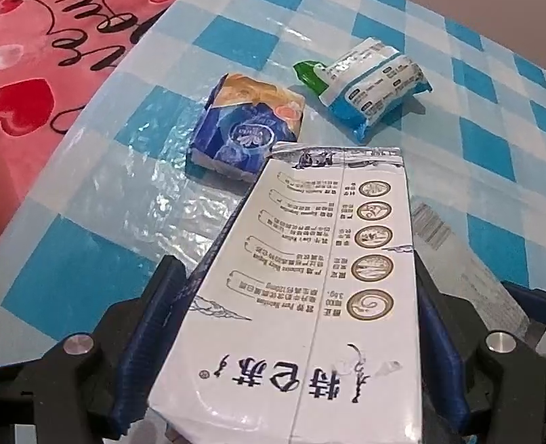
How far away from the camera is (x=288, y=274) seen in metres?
0.108

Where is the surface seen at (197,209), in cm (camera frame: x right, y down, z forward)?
(-3.9, -0.6, 21.3)

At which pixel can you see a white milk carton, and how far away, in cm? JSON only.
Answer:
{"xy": [315, 324], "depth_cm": 9.4}

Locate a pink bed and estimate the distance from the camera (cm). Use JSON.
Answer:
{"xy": [78, 19], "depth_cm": 44.7}

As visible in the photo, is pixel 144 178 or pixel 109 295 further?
pixel 144 178

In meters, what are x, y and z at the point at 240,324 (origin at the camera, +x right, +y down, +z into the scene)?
(-0.008, 0.024, 0.095)

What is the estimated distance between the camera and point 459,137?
1.031 feet

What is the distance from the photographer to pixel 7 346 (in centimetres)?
14.7

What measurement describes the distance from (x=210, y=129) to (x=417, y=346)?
0.577 ft

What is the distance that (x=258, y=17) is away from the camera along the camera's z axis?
0.329 m

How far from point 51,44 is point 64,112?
0.126 metres

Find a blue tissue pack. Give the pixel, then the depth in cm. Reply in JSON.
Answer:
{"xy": [245, 126], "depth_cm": 23.5}

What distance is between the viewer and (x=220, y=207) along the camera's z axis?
0.218 meters

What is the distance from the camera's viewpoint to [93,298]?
0.566 ft

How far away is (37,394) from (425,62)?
407 mm

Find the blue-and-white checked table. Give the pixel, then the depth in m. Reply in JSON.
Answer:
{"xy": [534, 147], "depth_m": 0.347}

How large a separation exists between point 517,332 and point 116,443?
20.6 centimetres

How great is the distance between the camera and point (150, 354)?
0.092 m

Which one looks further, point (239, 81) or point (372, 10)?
point (372, 10)

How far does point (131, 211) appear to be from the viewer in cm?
20.1

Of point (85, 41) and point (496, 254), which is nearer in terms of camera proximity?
point (496, 254)

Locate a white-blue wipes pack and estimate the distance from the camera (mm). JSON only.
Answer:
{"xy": [375, 87], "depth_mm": 271}
